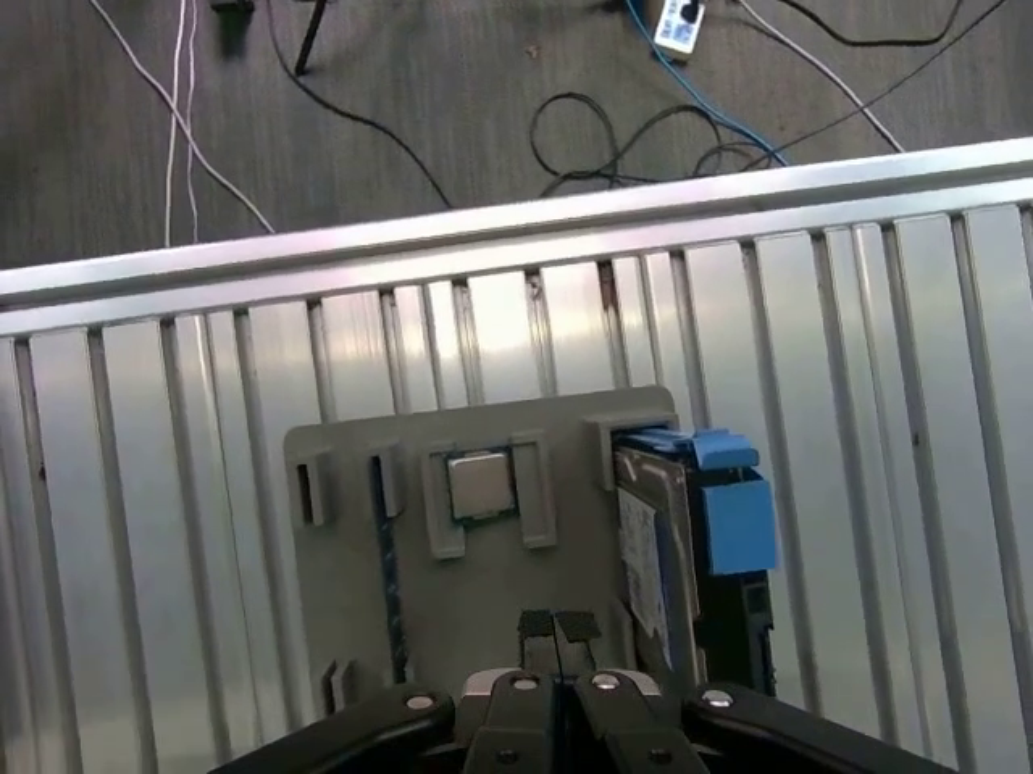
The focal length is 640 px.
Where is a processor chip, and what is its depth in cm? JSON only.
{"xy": [475, 486], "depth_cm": 32.8}
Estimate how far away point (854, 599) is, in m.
0.348
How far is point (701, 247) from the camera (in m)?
0.353
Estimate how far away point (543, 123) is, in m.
1.205
